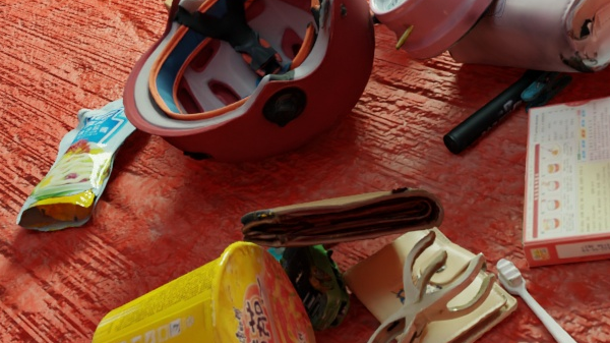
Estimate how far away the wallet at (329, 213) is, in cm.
65.9
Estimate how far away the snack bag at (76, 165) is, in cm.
96.3
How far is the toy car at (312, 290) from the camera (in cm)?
70.2
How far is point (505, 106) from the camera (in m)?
0.783
